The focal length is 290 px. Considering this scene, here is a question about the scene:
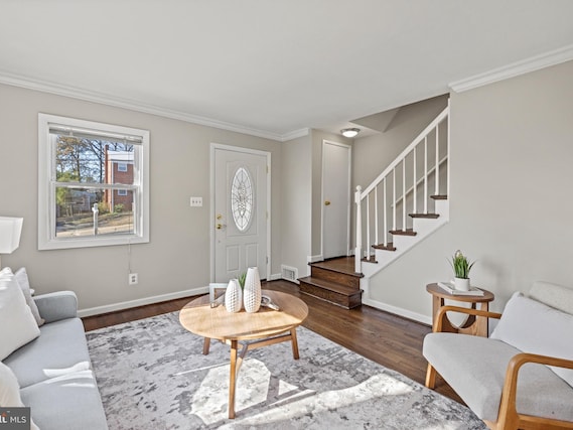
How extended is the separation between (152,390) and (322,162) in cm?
359

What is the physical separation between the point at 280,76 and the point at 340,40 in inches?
28.0

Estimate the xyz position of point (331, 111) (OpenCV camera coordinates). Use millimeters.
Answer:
(563, -1294, 3621)

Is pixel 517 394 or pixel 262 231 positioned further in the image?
pixel 262 231

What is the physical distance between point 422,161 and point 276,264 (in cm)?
268

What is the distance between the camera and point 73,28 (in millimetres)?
1957

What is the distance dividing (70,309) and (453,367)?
2.58 m

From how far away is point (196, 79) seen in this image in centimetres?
271

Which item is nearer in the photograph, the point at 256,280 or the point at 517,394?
the point at 517,394

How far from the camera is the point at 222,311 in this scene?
214cm

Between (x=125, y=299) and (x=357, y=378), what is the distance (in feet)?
8.88

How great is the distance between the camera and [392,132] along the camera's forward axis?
14.8ft

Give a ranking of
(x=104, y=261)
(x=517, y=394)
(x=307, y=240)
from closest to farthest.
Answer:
1. (x=517, y=394)
2. (x=104, y=261)
3. (x=307, y=240)

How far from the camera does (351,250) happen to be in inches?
198

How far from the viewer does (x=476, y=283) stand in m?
2.73

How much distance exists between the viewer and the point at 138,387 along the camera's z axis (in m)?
1.93

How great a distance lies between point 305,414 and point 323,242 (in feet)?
9.89

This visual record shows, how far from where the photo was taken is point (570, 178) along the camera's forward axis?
7.43 feet

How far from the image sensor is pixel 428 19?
1868mm

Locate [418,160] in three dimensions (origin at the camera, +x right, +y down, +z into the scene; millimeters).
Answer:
(1824, -753, 4035)

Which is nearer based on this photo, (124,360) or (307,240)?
(124,360)

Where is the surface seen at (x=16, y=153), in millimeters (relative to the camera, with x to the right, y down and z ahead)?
(-2537, -577, 2691)

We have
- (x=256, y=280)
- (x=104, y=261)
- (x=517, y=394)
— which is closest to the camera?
(x=517, y=394)
